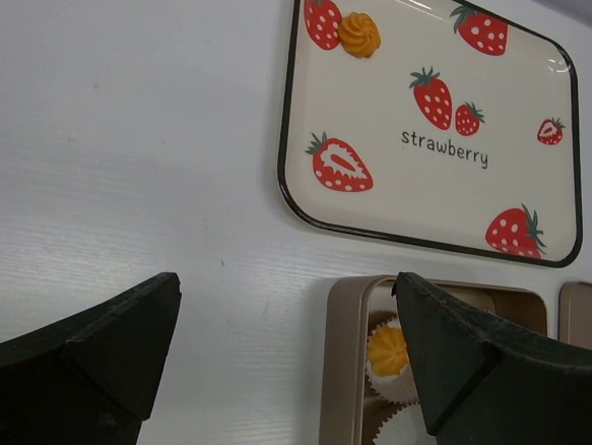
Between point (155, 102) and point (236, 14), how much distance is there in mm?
104

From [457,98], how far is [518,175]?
0.107 metres

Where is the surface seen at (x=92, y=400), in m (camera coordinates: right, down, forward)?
(-0.046, 0.040, 0.088)

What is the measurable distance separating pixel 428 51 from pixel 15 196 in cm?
37.7

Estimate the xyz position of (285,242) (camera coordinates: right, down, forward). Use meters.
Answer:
(-0.008, 0.016, 0.318)

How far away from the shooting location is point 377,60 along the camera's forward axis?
37.5 centimetres

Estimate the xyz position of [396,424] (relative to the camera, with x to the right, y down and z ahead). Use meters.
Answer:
(0.084, 0.168, 0.322)

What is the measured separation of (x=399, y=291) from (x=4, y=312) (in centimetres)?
24.2

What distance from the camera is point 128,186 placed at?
28.2 centimetres

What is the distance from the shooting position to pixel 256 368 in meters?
0.294

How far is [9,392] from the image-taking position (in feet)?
0.210

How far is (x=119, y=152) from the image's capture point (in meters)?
0.284

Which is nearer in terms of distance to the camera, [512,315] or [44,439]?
[44,439]

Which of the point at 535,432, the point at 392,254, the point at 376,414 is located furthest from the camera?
the point at 392,254

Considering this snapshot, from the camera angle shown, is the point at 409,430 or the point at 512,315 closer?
the point at 409,430

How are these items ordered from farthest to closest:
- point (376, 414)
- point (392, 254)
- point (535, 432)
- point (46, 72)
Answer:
point (392, 254), point (376, 414), point (46, 72), point (535, 432)

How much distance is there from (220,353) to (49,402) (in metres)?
0.221

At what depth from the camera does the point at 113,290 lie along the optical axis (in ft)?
0.880

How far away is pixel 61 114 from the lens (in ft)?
0.900

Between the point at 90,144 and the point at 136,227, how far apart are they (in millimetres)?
65

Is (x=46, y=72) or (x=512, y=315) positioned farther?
(x=512, y=315)

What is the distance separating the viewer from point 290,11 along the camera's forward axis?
1.152 ft

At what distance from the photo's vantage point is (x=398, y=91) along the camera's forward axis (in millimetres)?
379
